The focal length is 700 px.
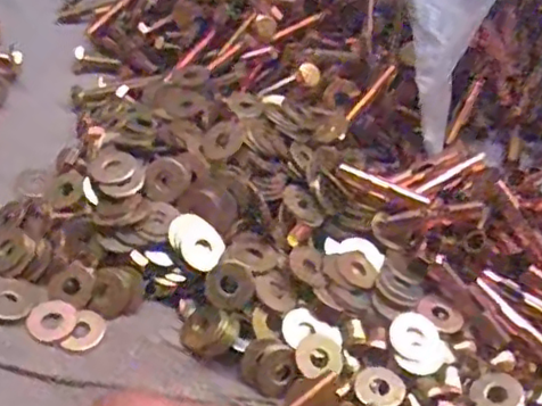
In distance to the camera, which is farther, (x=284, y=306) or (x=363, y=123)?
(x=363, y=123)

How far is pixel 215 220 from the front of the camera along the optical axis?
0.321m

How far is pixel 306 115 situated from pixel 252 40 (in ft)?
0.211

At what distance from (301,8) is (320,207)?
0.140 meters

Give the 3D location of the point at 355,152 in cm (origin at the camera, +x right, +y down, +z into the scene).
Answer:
(4.3, -2.6, 36.0)

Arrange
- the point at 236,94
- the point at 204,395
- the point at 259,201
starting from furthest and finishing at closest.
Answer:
the point at 236,94, the point at 259,201, the point at 204,395

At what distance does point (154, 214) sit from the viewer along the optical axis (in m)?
0.318

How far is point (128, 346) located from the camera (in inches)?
11.79

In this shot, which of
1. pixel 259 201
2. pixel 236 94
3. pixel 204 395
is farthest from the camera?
pixel 236 94

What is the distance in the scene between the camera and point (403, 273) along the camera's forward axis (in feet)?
1.069

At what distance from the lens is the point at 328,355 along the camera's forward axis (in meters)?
0.303

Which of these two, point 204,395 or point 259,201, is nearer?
point 204,395

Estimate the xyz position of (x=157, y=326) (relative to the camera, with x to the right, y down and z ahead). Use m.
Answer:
(-0.050, 0.054, 0.306)

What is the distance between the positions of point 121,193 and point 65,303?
5.5 cm

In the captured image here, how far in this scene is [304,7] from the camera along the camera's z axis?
1.366 feet

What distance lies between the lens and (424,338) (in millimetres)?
304

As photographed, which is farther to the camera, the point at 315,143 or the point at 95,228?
the point at 315,143

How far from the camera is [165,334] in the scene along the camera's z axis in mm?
304

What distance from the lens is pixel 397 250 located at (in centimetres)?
33.2

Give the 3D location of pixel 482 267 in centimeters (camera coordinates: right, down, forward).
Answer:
(9.7, 3.0, 32.8)

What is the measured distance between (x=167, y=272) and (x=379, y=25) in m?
0.200

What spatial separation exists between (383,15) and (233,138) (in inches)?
5.38

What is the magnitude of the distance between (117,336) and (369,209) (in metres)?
0.132
